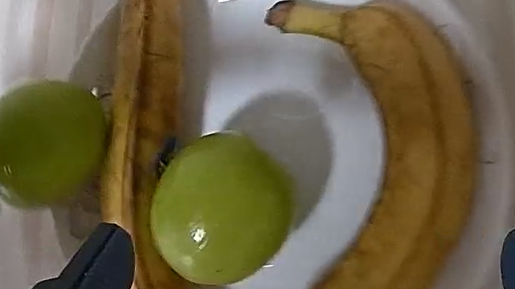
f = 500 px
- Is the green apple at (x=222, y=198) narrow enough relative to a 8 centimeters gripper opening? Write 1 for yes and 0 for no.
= 1
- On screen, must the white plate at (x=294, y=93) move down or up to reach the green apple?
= down
